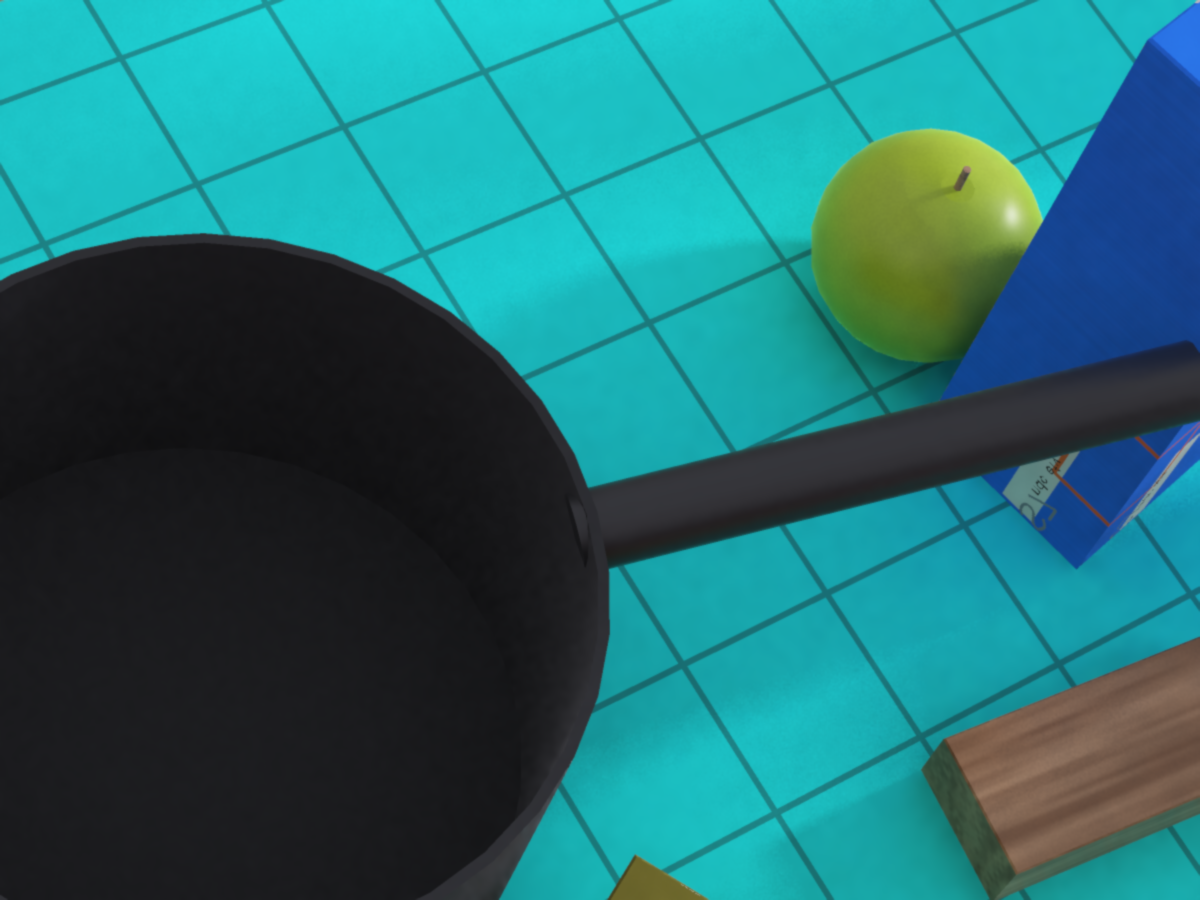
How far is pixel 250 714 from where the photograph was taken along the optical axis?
0.82 m

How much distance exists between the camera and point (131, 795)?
80.4 cm

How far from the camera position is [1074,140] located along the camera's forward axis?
97.4 cm

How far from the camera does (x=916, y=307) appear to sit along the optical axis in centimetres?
87.3

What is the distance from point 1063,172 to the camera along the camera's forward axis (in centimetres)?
96.7

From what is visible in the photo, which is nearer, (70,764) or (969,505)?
(70,764)

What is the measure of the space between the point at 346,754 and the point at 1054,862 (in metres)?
0.20

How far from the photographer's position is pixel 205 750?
0.81 metres

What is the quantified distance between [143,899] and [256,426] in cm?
14.3

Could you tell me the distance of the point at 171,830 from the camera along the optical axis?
2.630 feet

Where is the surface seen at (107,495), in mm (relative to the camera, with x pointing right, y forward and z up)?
(-144, 846, -13)

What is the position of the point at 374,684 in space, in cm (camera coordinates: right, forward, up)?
(-6.5, 83.3, -6.8)

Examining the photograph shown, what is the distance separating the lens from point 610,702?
0.85 m

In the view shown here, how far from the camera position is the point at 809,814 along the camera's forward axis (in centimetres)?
84.2

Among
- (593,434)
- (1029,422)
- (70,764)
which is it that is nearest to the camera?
(1029,422)

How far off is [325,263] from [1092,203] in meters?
0.21

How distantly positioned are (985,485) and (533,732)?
181 millimetres

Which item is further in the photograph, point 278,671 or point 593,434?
point 593,434

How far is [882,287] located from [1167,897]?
0.655 feet

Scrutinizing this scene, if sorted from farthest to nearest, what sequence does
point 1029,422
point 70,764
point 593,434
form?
1. point 593,434
2. point 70,764
3. point 1029,422

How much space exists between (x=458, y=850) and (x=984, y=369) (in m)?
0.21

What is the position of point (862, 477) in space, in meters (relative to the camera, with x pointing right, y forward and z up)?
(0.068, 0.753, -0.007)
